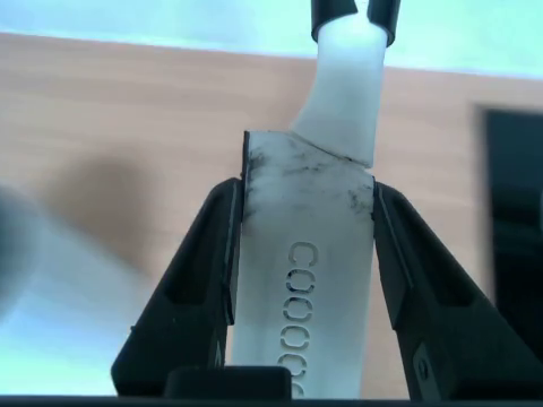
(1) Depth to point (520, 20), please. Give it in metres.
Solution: 0.458
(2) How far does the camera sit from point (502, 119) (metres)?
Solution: 0.506
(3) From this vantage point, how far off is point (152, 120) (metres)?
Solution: 0.588
